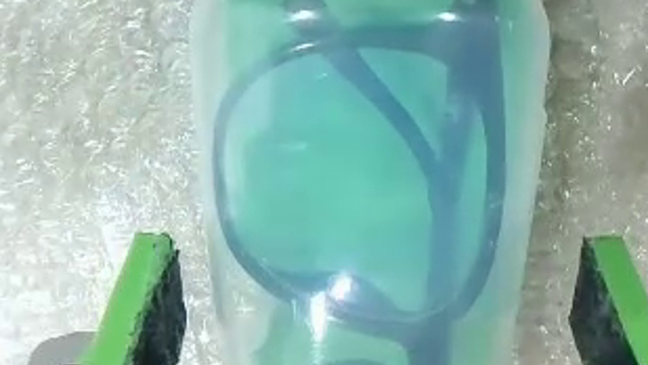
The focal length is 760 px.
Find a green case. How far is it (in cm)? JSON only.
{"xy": [363, 183], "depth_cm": 12.7}
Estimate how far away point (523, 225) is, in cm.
13.5
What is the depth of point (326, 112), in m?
0.12
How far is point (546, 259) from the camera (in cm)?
16.2
